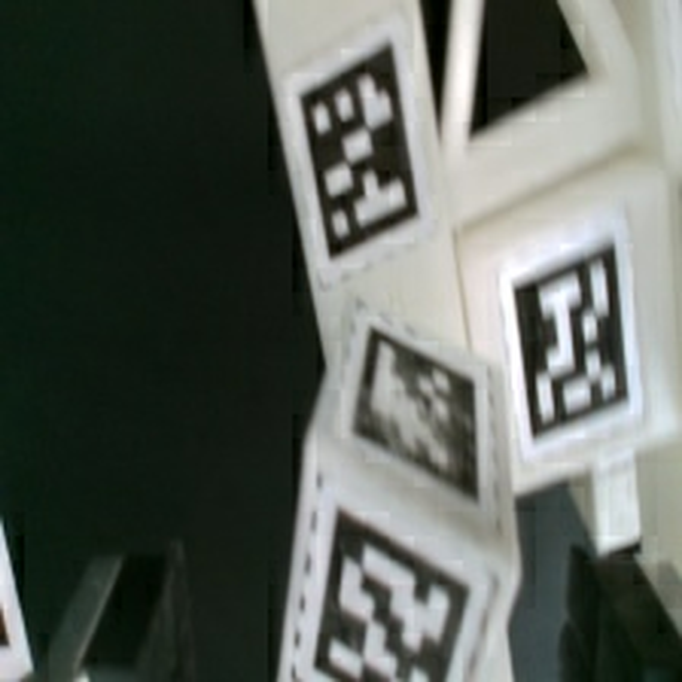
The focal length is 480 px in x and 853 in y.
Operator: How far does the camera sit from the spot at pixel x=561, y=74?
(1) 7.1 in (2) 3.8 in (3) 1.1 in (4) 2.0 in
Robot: (1) 7.1 in
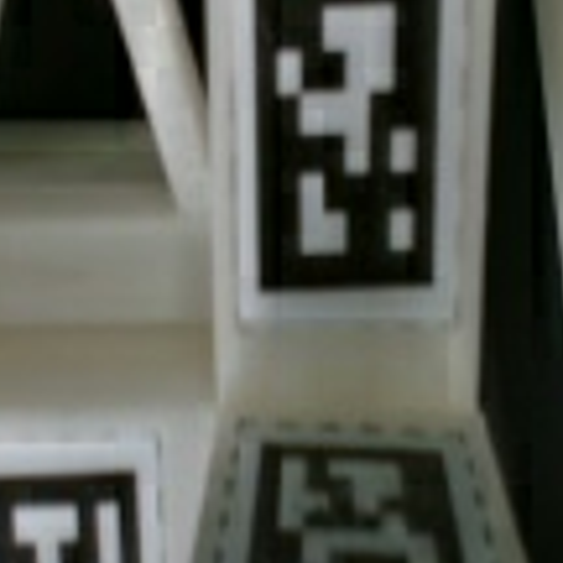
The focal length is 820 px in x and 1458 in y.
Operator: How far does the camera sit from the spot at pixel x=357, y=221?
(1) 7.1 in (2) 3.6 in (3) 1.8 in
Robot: (2) 3.6 in
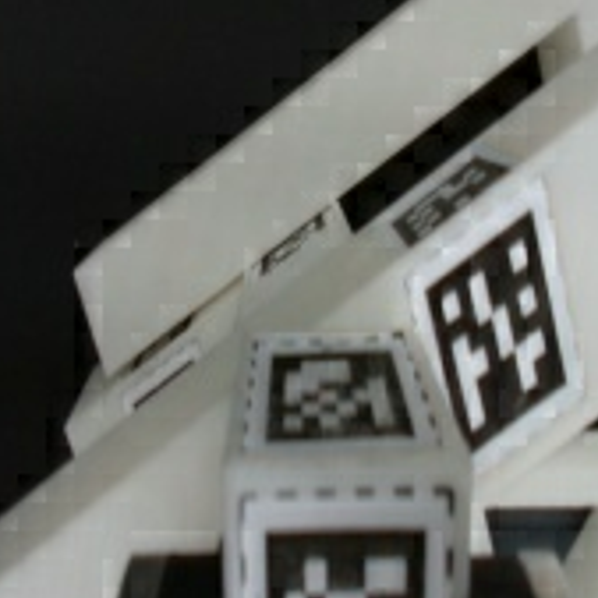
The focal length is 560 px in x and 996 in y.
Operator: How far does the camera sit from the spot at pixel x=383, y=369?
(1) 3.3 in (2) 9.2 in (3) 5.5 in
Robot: (1) 3.3 in
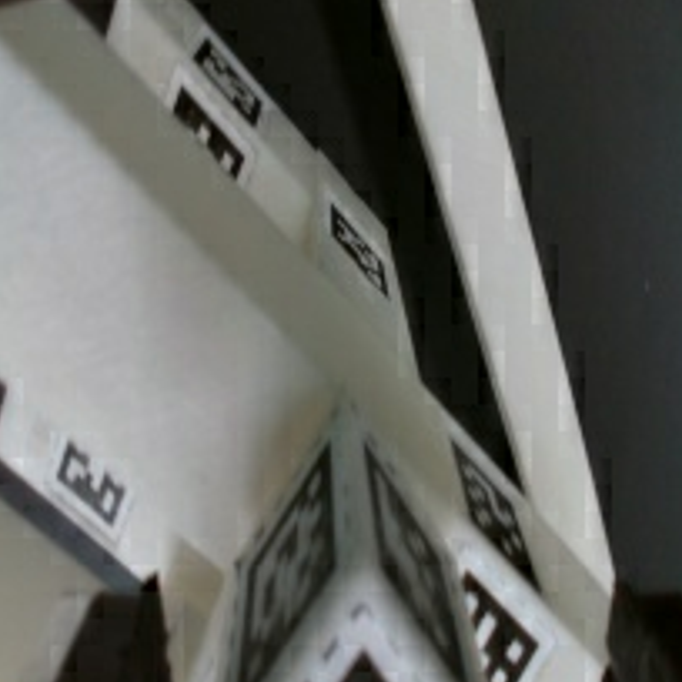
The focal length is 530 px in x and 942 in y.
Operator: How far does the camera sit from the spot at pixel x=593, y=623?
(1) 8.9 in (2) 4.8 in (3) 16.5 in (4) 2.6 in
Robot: (2) 4.8 in
